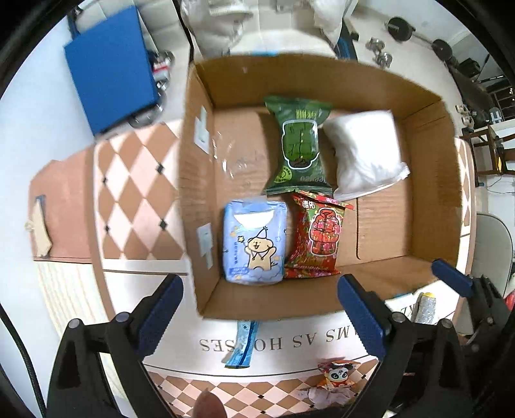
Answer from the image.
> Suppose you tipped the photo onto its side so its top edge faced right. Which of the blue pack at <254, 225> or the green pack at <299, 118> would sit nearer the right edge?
the green pack
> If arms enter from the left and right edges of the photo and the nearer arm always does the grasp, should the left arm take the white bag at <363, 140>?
no
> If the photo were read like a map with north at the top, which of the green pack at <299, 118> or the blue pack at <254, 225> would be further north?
the green pack
